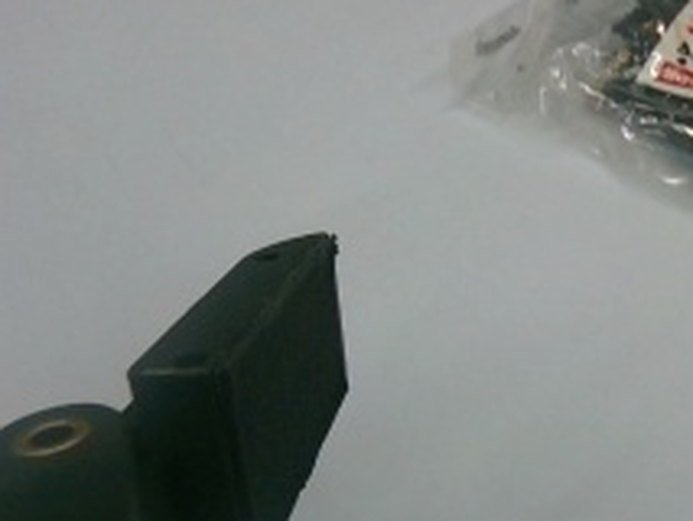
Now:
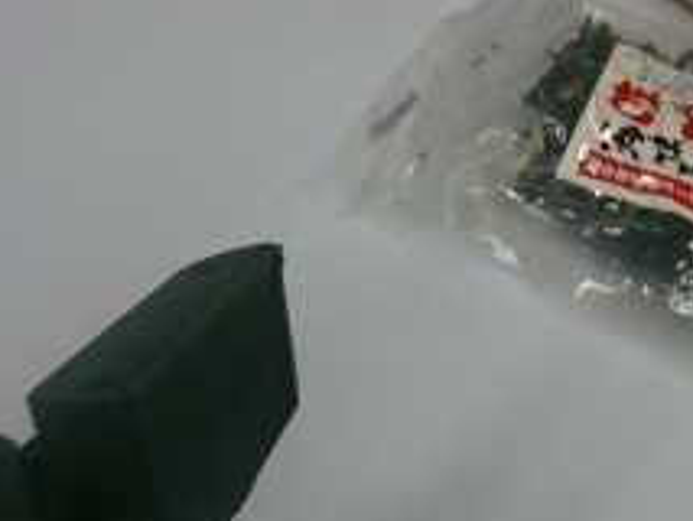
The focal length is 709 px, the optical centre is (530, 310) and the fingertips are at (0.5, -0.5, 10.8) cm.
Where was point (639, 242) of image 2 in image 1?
out of view
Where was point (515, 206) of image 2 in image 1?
[598, 101]
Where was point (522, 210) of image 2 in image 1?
[604, 103]
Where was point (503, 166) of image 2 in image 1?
[590, 71]
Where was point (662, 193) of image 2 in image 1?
out of view
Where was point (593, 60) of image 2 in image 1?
[675, 1]
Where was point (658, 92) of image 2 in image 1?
out of view
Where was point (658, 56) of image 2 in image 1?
out of view
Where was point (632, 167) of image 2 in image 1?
out of view
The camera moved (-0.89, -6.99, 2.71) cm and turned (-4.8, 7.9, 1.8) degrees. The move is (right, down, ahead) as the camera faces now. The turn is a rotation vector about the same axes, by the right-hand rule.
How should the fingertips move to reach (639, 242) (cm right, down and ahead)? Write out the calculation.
Same point in image 1: out of view, so can't triangulate
Estimated depth ≈ 24.7 cm
Right of the camera = (x - centre x) · depth / focal length = (639 - 530) · 24.7 / 709 = 3.8 cm
Down from the camera = (y - centre y) · depth / focal length = (242 - 310) · 24.7 / 709 = -2.4 cm
Offset = (right, down, depth) - fingertips = (3.8, -2.4, 24.7) - (0.5, -0.5, 10.8) = (3.3, -1.9, 13.9) cm
Would closing now pinch that exact spot? no
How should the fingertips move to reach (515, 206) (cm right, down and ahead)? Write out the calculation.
Same point in image 1: (598, 101)
Lens distortion: small
With the camera's turn undone = (598, 101) rotated by (4.8, -7.9, -1.8) degrees = (493, 35)
Disparity in y = 35 - 206 = -171 px
Pixels from centre = 35 - 310 = -275 px
Depth = (focal length · move down - pixels from centre · move ahead) / disparity = (709 · (-6.99) - (-275) · 2.71) / (-171) = (-4955.91 - (-745.25)) / (-171) = -4210.66 / (-171) = 24.6 cm
Right of the camera = (x - centre x) · depth / focal length = (515 - 530) · 24.6 / 709 = -0.5 cm
Down from the camera = (y - centre y) · depth / focal length = (206 - 310) · 24.6 / 709 = -3.6 cm
Offset = (right, down, depth) - fingertips = (-0.5, -3.6, 24.6) - (0.5, -0.5, 10.8) = (-1.0, -3.1, 13.8) cm
Would closing now pinch that exact spot? no
